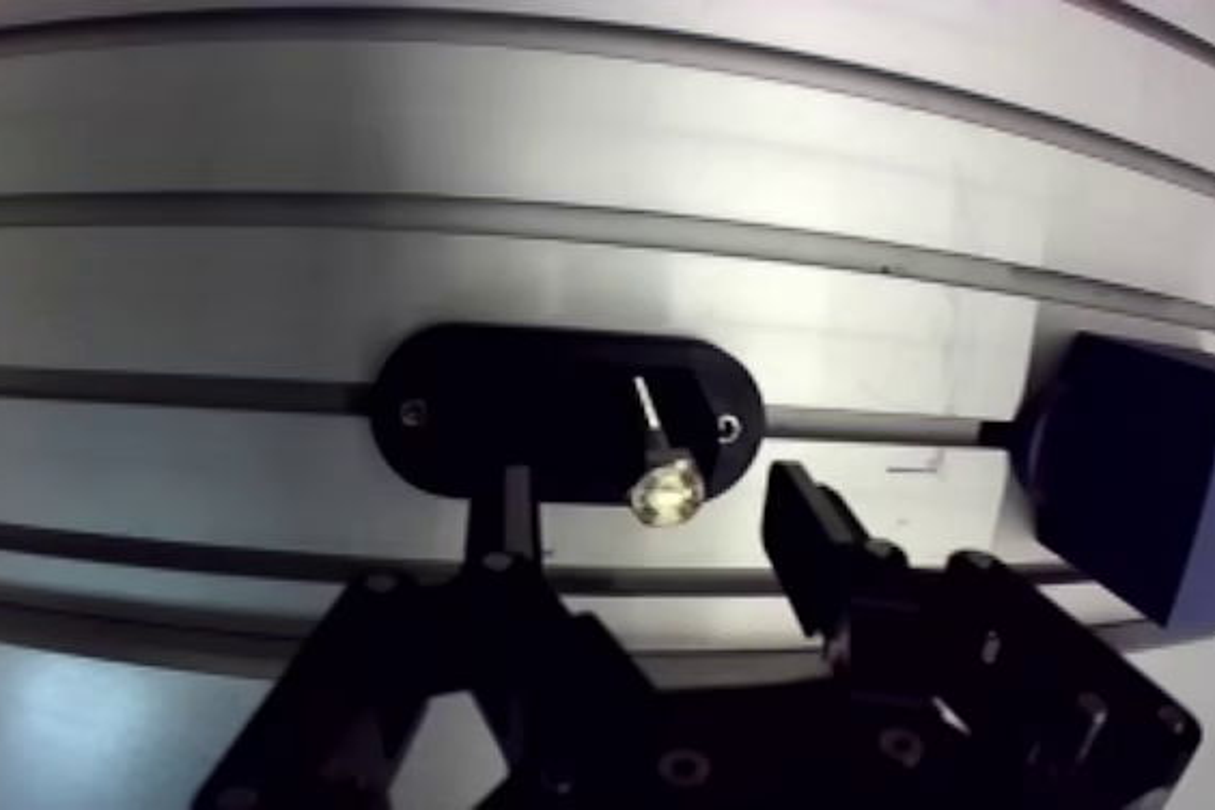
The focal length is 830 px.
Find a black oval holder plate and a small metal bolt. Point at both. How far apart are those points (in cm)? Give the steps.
Black oval holder plate: pixel (498, 397), depth ≈ 20.6 cm
Small metal bolt: pixel (729, 425), depth ≈ 21.7 cm
Gap across the image ≈ 6.2 cm
Depth gap = 21.7 − 20.6 = 1.1 cm
Distance = √(gap across the image² + depth gap²) = √(6.2² + 1.1²) = 6.3 cm
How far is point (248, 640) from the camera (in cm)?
23.4
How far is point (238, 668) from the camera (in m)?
0.225
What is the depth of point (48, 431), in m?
0.214
